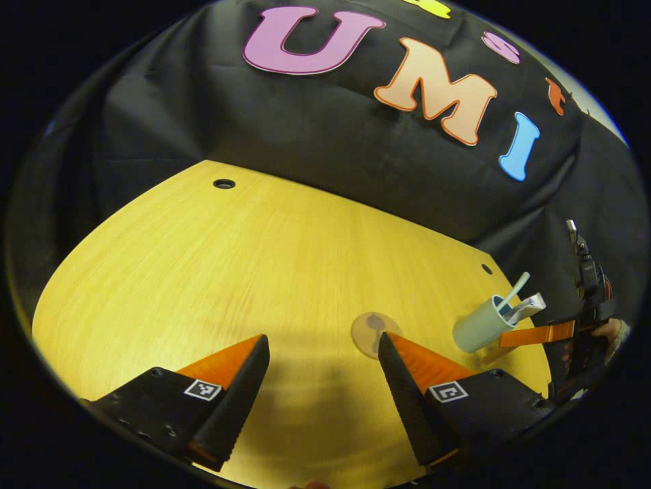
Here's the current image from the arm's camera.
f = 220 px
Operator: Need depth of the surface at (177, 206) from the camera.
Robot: Roughly 33.8 centimeters from the viewpoint.
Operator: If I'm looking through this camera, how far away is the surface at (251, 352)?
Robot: Estimated at 11.3 centimeters.
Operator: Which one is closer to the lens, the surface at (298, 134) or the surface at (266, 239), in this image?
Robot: Closer: the surface at (266, 239)
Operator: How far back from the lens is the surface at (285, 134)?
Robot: The camera is 48.6 centimeters from the surface at (285, 134).
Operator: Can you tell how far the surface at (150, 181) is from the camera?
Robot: Its depth is about 47.0 centimeters.
